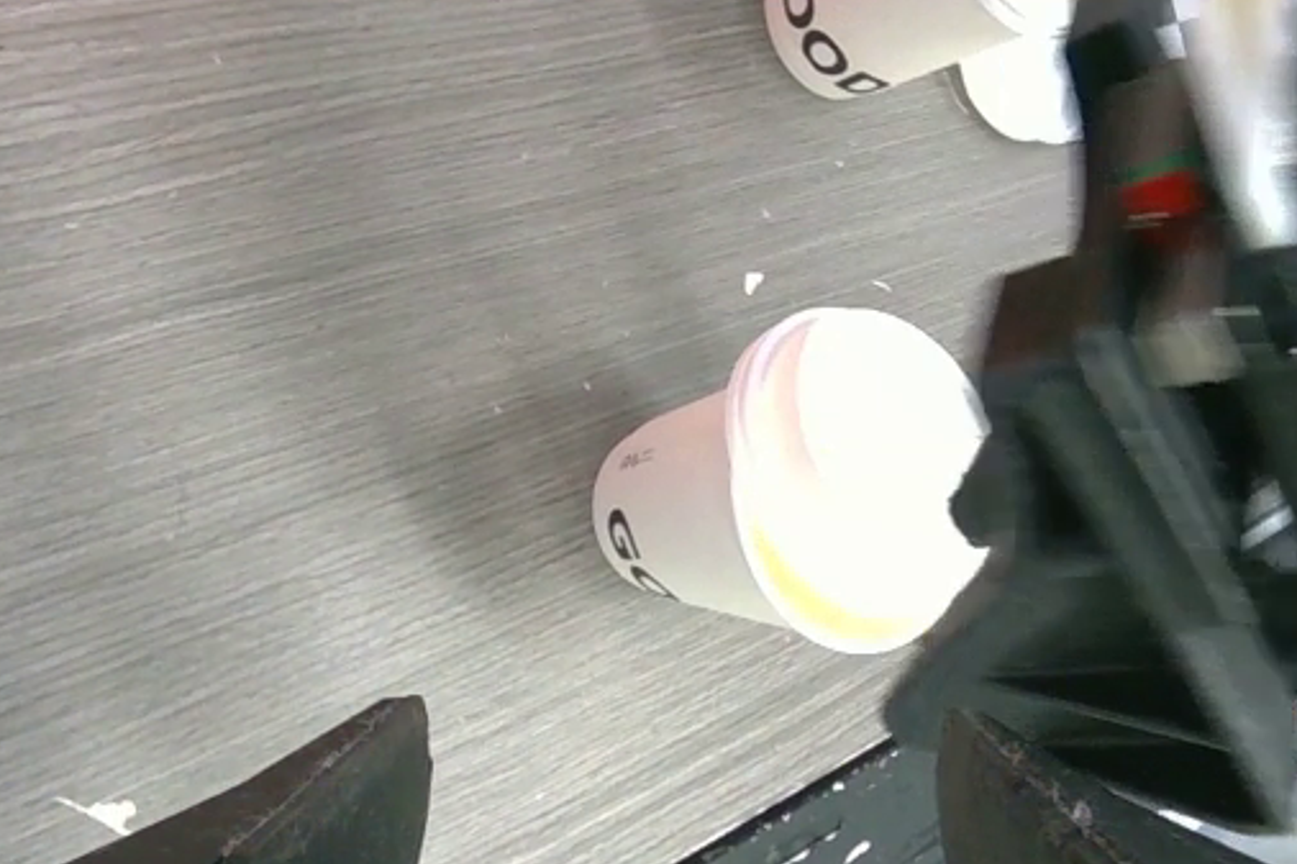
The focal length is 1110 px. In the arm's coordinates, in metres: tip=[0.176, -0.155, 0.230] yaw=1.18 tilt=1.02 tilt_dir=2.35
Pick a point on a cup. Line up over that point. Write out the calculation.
Cup: at (767, 498)
Where the gripper would land: (296, 662)
Offset right in the picture ≈ 0.088 m
Offset up in the picture ≈ 0.043 m
Picture right, in the arm's axes = (cos(yaw), sin(yaw)) = (cos(1.18), sin(1.18)) = (0.381, 0.925)
Picture up, in the arm's axes = (-sin(yaw), cos(yaw)) = (-0.925, 0.381)
Move = offset right × picture right + offset up × picture up = 0.088 × (0.381, 0.925) + 0.043 × (-0.925, 0.381) = (-0.006, 0.098) m
Goal = tip + move = (0.176, -0.155) + (-0.006, 0.098) = (0.170, -0.057) m
Distance to move = √((-0.006)² + 0.098²) = 0.098 m
Lined up already (within 0.02 m)? 0.098 ≥ 0.02, so no
